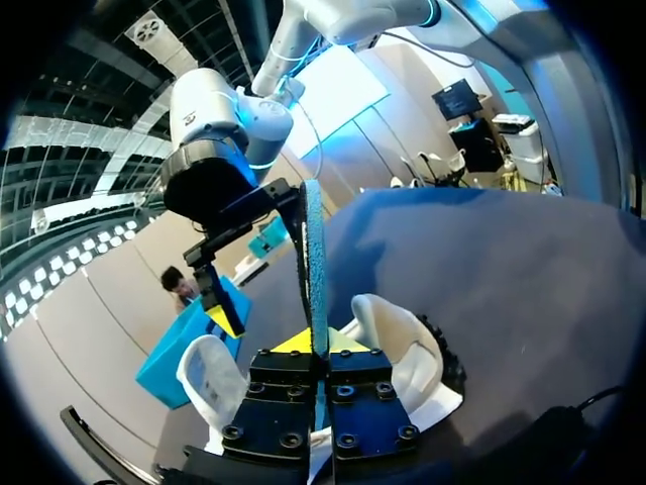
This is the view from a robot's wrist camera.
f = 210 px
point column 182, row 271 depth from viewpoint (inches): 82.9
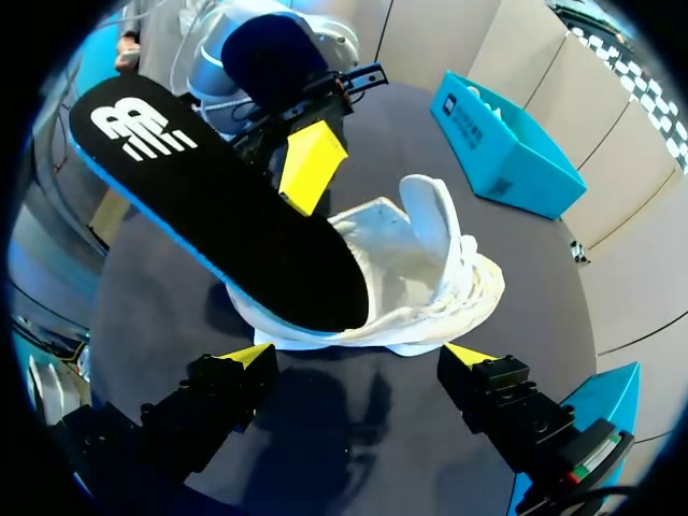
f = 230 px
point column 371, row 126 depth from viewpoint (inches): 16.1
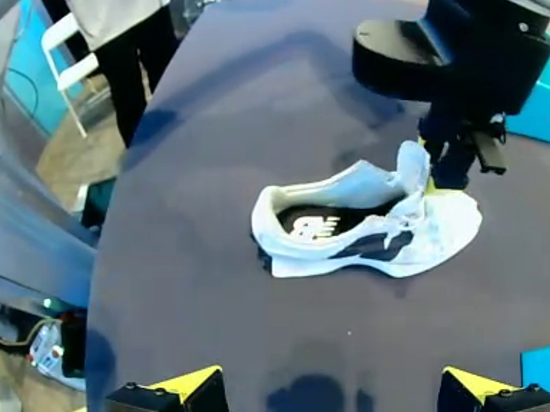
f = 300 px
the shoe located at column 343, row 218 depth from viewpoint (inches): 14.1
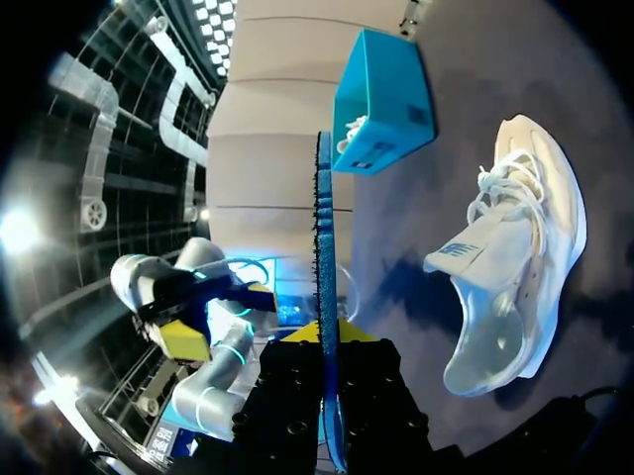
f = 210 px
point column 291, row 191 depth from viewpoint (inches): 71.6
